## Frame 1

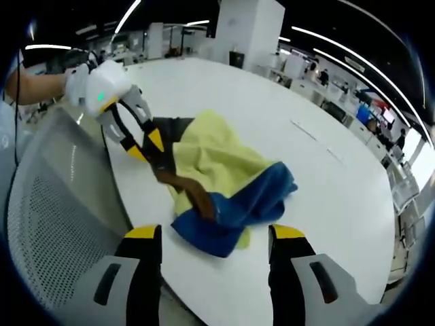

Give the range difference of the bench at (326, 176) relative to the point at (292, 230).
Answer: About 21.8cm further away.
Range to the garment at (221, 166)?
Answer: About 23.4cm.
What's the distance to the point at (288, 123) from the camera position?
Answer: About 46.4cm.
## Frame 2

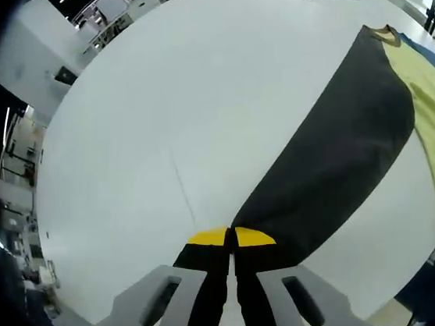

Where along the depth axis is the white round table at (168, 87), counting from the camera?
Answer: Depth: 24.0cm.
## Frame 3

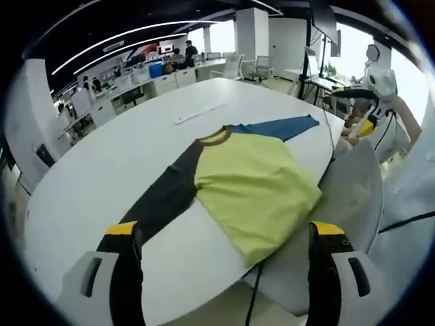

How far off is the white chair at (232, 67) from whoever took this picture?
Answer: Depth: 215.8cm.
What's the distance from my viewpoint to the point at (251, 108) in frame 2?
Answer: Approximately 18.0cm.
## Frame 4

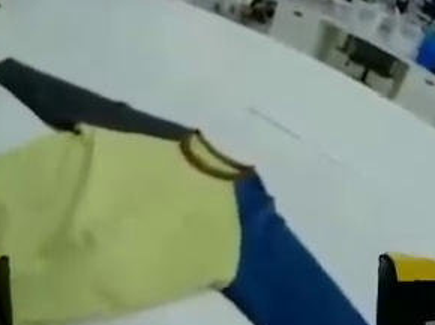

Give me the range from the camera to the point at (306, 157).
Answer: That's 59.9cm.
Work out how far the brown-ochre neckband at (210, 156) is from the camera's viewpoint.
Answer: Close to 52.2cm.
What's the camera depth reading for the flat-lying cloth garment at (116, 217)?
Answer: Roughly 36.7cm from the viewpoint.
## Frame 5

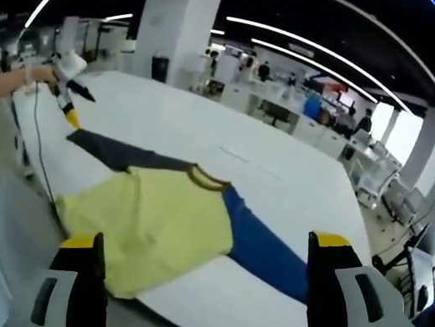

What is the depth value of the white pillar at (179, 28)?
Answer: The camera is 225.0cm from the white pillar at (179, 28).
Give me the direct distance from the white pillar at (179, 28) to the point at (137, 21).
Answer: Just about 114.2cm.
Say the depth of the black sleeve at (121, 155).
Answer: It's 47.9cm away.
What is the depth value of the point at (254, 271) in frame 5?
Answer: The point at (254, 271) in frame 5 sits about 31.0cm away.
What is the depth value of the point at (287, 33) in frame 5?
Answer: Depth: 371.5cm.
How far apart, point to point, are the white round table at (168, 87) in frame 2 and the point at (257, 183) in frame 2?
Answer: Approximately 20.5cm.
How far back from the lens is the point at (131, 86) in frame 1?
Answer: I'd say 17.1cm.
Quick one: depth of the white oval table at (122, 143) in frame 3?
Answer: Looks like 53.7cm.
